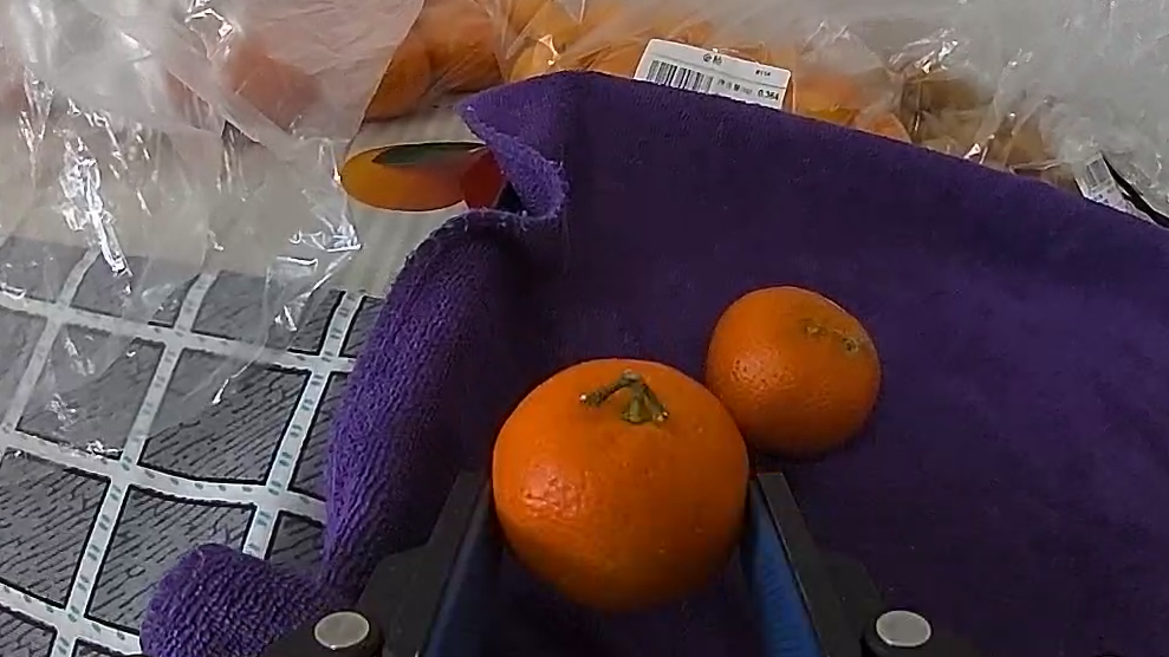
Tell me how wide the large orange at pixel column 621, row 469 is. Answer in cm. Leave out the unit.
3.9

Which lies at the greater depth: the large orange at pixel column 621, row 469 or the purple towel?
purple towel

